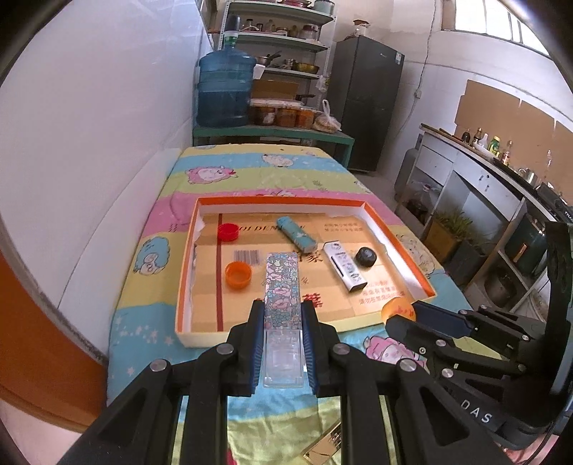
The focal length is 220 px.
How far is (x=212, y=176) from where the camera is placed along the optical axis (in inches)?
18.32

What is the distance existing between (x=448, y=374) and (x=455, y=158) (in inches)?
55.48

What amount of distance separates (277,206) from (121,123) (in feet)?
0.926

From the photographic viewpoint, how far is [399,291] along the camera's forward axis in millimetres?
271

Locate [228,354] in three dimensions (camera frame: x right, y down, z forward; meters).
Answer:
(-0.021, 0.040, 0.075)

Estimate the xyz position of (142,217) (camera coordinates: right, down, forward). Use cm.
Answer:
(-23.8, -5.4, 31.4)

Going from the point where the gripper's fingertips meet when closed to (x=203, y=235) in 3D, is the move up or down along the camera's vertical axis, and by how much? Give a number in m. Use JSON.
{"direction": "up", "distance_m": 0.054}

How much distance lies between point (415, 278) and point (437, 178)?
128.2cm

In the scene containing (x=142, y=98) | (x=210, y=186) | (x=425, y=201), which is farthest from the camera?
(x=425, y=201)

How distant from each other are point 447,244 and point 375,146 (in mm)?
1398

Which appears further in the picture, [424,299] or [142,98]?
[142,98]

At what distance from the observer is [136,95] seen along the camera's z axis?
22.2cm

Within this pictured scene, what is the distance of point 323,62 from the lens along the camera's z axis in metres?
1.514

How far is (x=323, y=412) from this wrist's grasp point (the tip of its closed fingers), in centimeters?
11.7

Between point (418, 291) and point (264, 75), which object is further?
point (264, 75)

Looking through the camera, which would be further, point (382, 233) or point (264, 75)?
point (264, 75)

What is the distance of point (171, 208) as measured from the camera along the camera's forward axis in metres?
0.348

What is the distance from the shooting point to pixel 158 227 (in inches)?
12.02

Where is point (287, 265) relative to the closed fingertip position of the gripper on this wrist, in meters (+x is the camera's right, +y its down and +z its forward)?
(0.002, -0.025, 0.001)

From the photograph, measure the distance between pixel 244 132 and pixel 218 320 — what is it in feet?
3.018

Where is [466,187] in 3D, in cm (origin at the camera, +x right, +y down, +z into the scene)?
(124.6, -42.8, 107.0)

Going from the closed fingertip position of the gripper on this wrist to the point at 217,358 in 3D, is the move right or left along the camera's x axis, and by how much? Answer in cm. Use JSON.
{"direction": "left", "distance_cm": 2.4}

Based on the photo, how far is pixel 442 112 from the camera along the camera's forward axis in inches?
51.19

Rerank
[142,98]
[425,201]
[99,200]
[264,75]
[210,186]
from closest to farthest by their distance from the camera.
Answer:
1. [99,200]
2. [142,98]
3. [210,186]
4. [425,201]
5. [264,75]

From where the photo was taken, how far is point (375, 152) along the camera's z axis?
2053 millimetres

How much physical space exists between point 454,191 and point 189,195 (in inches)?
59.22

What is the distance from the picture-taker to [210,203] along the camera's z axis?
33.0 cm
